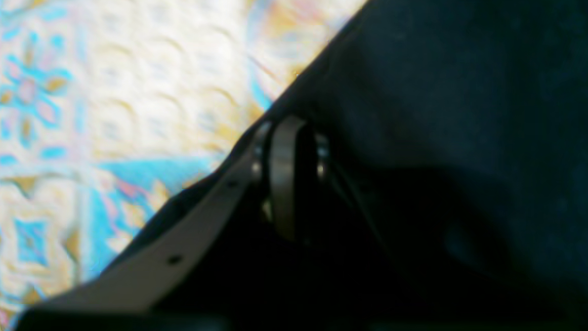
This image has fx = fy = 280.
Figure out the depth difference between pixel 88,110 and the closer pixel 463,124
a) 0.02 meters
b) 0.04 meters
b
Figure out the depth difference between pixel 11,287 and the closer pixel 156,135
a) 0.04 meters
b) 0.03 meters
b
Pixel 120,201 — depth?
a) 0.13 meters
b) 0.07 meters
a
Depth estimate for pixel 111,207, please.
a) 0.27 meters
b) 0.13 meters
c) 0.58 meters
d) 1.25 meters
b
So how far is pixel 156,135 from pixel 111,207?
a) 0.07 meters
b) 0.04 meters
b
